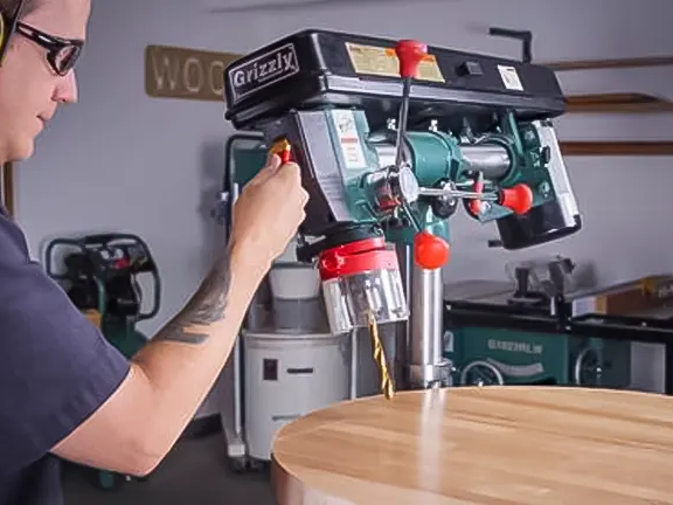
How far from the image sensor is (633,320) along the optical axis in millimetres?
3666

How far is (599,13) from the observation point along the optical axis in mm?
4494

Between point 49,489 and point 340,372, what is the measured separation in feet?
11.6

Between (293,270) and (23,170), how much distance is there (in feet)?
3.98

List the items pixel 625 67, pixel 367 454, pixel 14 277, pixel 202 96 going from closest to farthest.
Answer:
1. pixel 14 277
2. pixel 367 454
3. pixel 625 67
4. pixel 202 96

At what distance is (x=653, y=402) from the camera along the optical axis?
166 centimetres

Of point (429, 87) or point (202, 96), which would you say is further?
point (202, 96)

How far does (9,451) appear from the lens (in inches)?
38.8

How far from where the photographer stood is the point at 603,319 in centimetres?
374

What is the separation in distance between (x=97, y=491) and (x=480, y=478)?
11.2 ft

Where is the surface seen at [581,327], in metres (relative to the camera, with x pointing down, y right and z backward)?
(0.26, 0.84, -3.72)

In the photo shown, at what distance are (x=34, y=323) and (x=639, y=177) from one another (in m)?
3.81

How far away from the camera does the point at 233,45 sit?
5.37 metres

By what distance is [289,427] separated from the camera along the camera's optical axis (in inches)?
58.2

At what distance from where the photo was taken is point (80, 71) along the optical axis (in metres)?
4.76

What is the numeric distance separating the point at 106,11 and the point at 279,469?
12.8 ft

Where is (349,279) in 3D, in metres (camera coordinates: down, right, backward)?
(0.03, 0.02, -1.32)

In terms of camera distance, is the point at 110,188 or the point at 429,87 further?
the point at 110,188

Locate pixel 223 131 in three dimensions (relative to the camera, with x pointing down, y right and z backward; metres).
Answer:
(-0.60, -0.56, -5.37)

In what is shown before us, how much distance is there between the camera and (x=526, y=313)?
3881 mm

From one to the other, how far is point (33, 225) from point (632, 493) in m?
3.81

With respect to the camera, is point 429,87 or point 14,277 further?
point 429,87

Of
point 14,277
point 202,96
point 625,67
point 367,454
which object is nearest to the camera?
point 14,277
